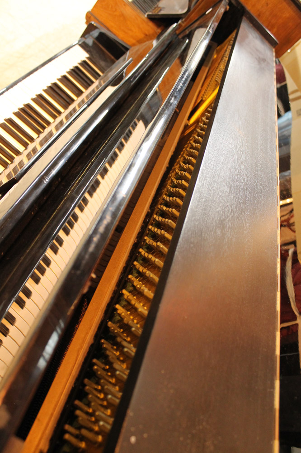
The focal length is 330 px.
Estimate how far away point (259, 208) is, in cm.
61.0
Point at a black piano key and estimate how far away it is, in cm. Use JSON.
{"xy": [19, 129], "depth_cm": 77.9}
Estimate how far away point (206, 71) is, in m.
1.033
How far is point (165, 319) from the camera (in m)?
0.423
